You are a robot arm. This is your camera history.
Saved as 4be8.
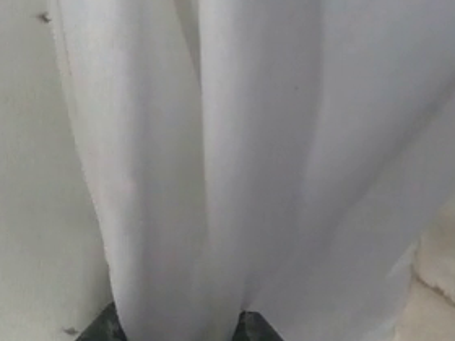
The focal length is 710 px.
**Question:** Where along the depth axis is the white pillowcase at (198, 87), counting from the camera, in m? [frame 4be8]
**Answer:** 0.11 metres.

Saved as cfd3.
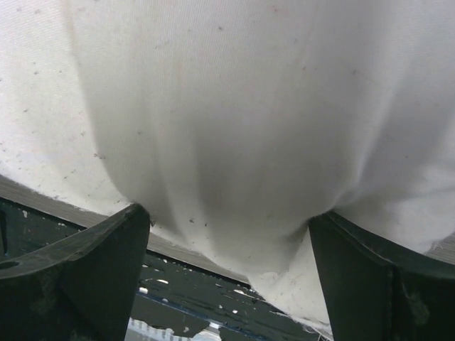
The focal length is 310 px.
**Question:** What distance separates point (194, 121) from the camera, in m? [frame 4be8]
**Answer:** 0.11 metres.

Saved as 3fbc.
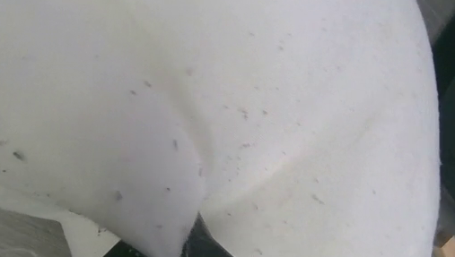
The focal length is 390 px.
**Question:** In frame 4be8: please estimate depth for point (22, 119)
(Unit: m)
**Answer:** 0.13 metres.

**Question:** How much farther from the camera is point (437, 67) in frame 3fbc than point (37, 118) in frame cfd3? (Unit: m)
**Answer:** 0.30 metres.

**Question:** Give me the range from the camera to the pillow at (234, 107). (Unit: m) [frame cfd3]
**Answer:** 0.12 metres.

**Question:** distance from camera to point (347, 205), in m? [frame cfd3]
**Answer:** 0.14 metres.

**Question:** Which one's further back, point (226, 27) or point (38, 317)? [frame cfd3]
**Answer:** Point (226, 27).

